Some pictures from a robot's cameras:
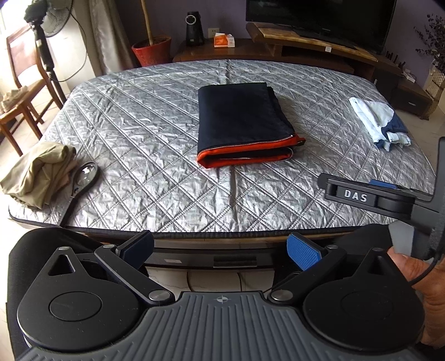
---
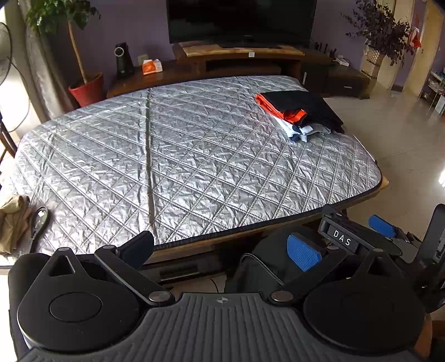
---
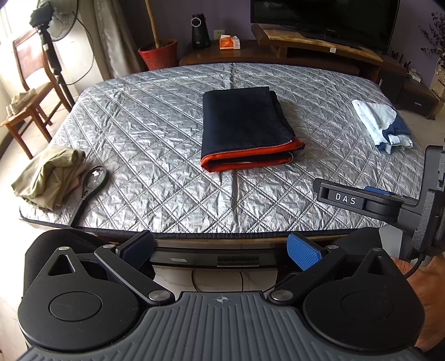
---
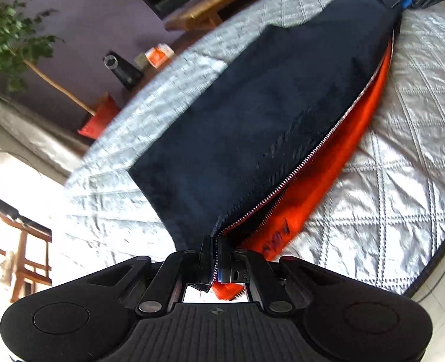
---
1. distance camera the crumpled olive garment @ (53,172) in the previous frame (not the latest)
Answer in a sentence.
Seen from the camera, the crumpled olive garment @ (53,172) in the previous frame (not the latest) lies at a depth of 364 mm.
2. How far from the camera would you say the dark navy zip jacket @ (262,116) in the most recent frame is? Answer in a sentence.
The picture puts the dark navy zip jacket @ (262,116) in the most recent frame at a depth of 244 mm.
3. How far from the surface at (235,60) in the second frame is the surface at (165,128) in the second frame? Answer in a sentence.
A straight line from the surface at (165,128) in the second frame to the surface at (235,60) in the second frame would be 960 mm long.
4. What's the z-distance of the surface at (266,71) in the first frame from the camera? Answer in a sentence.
Along the camera's viewing axis, the surface at (266,71) in the first frame is 617 mm out.
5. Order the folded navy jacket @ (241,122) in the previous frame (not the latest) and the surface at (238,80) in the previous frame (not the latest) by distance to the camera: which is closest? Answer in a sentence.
Out of the folded navy jacket @ (241,122) in the previous frame (not the latest) and the surface at (238,80) in the previous frame (not the latest), closest to the camera is the folded navy jacket @ (241,122) in the previous frame (not the latest).
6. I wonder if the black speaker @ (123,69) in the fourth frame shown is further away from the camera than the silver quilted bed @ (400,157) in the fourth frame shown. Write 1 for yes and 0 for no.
1
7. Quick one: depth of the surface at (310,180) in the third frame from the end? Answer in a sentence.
The z-distance from the camera to the surface at (310,180) in the third frame from the end is 454 mm.
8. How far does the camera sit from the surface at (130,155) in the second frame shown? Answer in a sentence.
The surface at (130,155) in the second frame shown appears at a camera distance of 499 mm.
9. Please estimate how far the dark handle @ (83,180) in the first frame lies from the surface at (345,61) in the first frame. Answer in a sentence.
The 3D distance between the dark handle @ (83,180) in the first frame and the surface at (345,61) in the first frame comes to 1583 mm.
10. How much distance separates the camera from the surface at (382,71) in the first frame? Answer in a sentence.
The surface at (382,71) in the first frame sits 943 mm from the camera.
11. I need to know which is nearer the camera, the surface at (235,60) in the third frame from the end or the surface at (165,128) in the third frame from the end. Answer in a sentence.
Between the surface at (165,128) in the third frame from the end and the surface at (235,60) in the third frame from the end, the nearer to the camera turns out to be the surface at (165,128) in the third frame from the end.
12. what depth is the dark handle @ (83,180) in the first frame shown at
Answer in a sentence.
Relative to the camera, the dark handle @ (83,180) in the first frame shown sits at a depth of 370 mm.
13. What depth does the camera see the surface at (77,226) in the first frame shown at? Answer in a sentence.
The surface at (77,226) in the first frame shown lies at roughly 320 mm from the camera.
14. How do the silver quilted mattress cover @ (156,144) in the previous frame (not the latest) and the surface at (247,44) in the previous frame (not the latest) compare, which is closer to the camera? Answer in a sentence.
Of the silver quilted mattress cover @ (156,144) in the previous frame (not the latest) and the surface at (247,44) in the previous frame (not the latest), the one in front from the camera's view is the silver quilted mattress cover @ (156,144) in the previous frame (not the latest).
